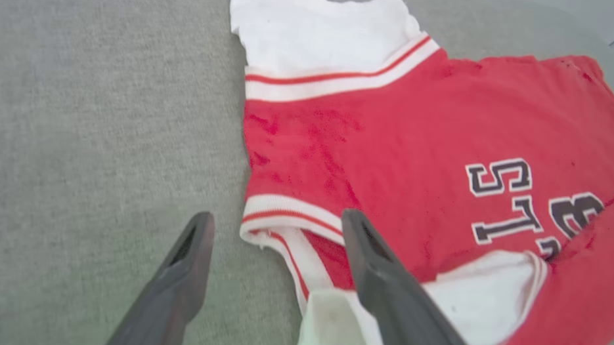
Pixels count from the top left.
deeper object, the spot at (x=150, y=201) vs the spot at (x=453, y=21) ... The spot at (x=453, y=21)
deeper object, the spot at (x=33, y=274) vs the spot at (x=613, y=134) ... The spot at (x=613, y=134)
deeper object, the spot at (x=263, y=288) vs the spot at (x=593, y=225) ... The spot at (x=593, y=225)
